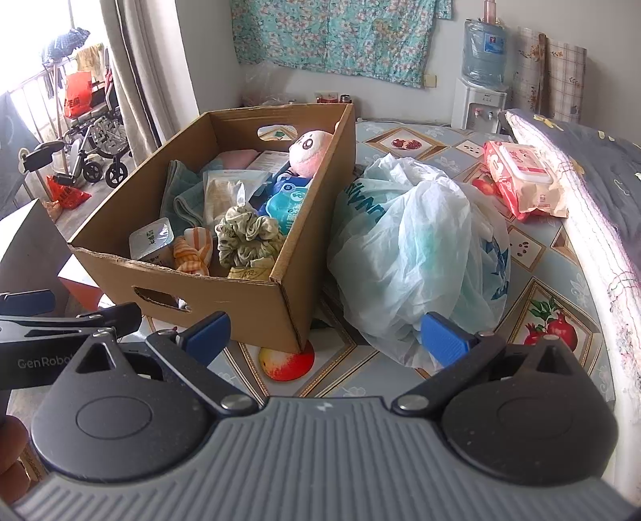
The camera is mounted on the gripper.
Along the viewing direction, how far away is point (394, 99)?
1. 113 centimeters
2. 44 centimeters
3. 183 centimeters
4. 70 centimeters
3. 183 centimeters

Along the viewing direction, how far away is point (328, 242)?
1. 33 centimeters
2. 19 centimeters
1. 33 centimeters

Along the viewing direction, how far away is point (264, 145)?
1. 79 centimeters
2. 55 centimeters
2. 55 centimeters

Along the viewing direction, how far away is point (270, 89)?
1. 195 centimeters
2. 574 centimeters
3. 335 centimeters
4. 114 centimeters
1. 195 centimeters

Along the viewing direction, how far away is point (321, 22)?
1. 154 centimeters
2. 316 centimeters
1. 154 centimeters

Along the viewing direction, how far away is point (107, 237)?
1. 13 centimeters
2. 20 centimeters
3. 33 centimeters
3. 33 centimeters

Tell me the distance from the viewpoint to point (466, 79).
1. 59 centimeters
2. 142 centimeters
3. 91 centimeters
2. 142 centimeters

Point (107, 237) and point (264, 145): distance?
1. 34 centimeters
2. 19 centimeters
1. 34 centimeters

